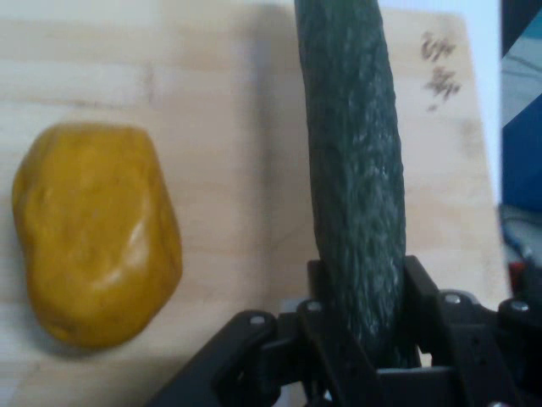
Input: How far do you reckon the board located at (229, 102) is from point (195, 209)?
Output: Roughly 6.3 cm
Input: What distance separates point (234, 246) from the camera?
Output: Roughly 24.1 cm
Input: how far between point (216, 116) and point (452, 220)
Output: Roughly 13.3 cm
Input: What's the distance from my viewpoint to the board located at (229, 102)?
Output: Roughly 27.0 cm
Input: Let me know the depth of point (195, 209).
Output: Roughly 24.4 cm
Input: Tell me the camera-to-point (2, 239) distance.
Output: Roughly 23.4 cm
